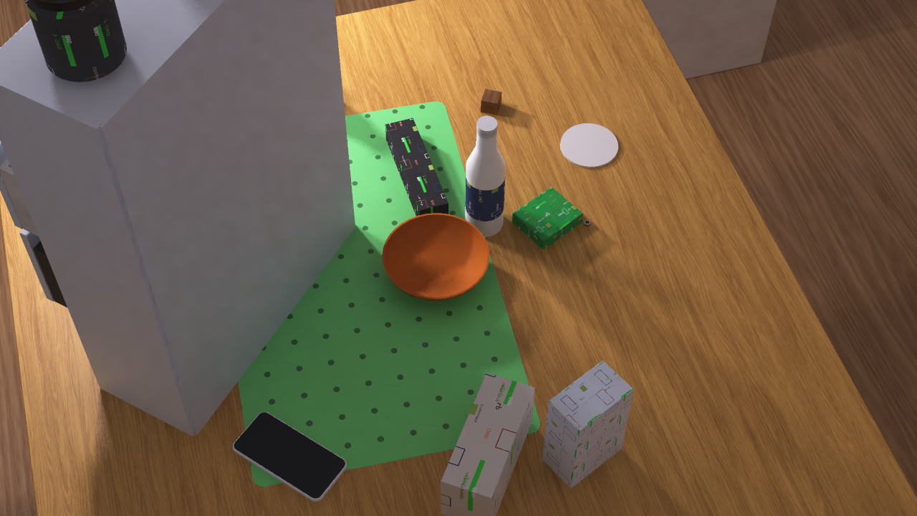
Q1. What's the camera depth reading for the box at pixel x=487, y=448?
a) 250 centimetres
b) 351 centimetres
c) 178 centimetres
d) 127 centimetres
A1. c

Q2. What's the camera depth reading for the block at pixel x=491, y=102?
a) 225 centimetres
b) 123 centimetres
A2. a

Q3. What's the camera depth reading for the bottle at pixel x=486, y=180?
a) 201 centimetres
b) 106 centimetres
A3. a

